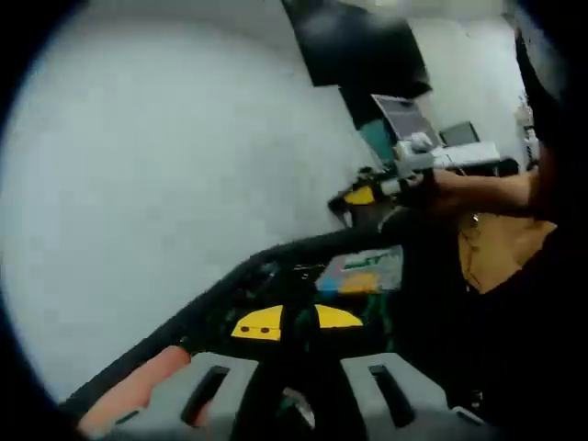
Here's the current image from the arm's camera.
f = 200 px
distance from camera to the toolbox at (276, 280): 0.381 m
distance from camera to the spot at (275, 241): 0.914 m
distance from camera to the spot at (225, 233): 0.721 m
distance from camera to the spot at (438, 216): 0.291 m
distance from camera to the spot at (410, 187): 0.290 m
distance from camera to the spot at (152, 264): 0.477 m
